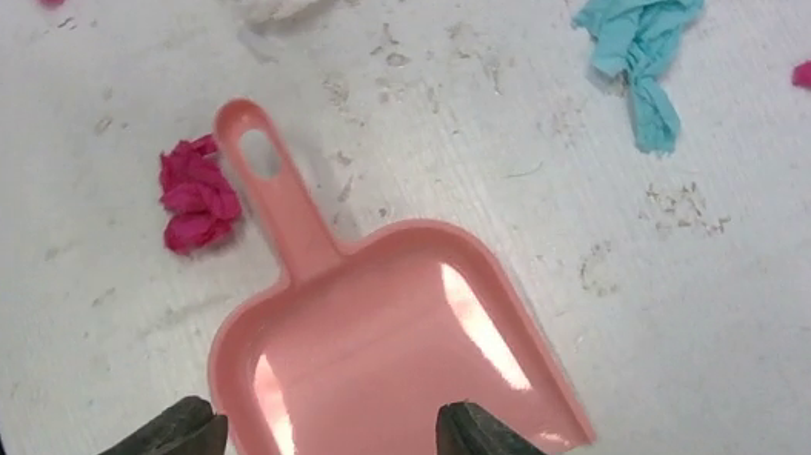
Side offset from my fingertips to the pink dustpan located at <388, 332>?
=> 2.6 centimetres right.
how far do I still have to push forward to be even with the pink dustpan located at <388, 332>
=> 12.0 centimetres.
